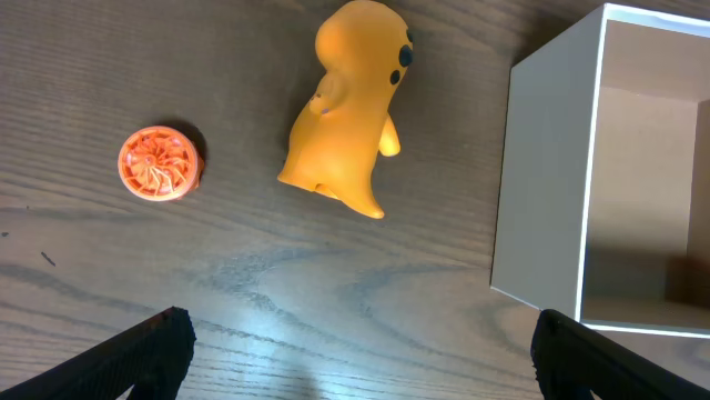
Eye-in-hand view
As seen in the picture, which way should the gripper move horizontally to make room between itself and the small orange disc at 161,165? right
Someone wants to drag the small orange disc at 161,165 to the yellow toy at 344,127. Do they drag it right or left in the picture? right
